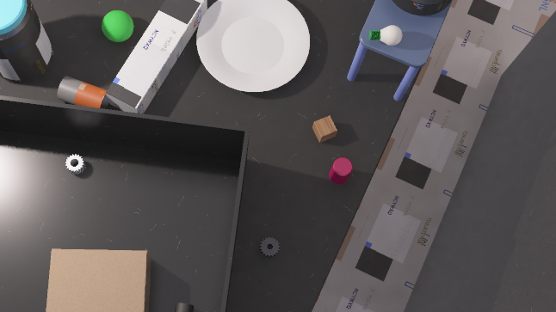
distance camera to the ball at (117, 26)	40 inches
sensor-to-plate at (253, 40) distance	42 inches
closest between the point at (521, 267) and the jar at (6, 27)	The jar at (6, 27)
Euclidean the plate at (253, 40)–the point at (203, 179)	8 inches
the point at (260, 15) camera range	42 inches
